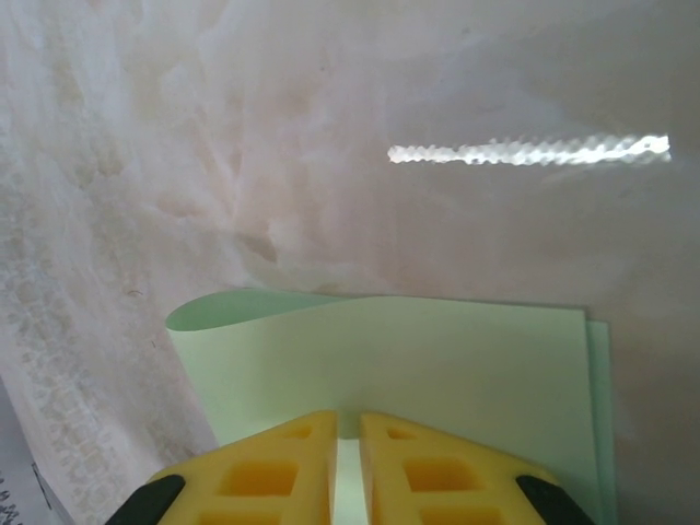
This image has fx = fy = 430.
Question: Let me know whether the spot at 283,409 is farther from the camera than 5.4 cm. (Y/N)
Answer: Y

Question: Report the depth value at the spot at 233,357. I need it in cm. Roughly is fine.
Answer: 11

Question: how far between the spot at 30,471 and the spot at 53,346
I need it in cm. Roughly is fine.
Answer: 47

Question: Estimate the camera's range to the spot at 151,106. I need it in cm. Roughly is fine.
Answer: 11

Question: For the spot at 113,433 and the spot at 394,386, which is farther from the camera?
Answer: spot at 113,433

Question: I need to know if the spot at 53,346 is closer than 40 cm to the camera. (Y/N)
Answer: Y

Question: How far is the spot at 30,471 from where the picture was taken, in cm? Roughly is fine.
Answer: 59

